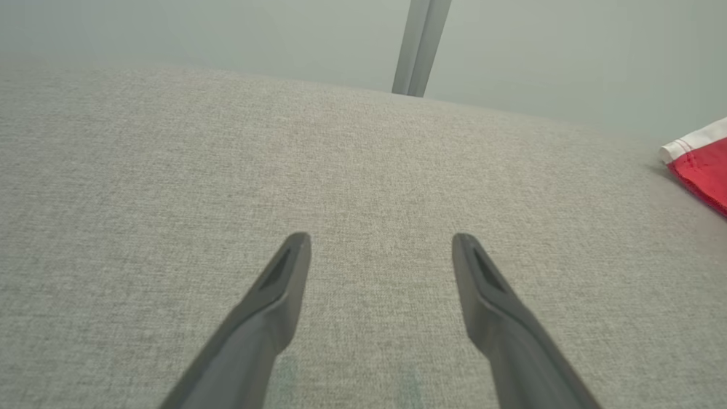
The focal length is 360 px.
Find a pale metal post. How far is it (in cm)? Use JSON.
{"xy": [423, 33], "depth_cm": 63.6}
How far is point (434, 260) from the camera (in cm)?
18.4
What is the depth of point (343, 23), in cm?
60.1
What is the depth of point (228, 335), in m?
0.074
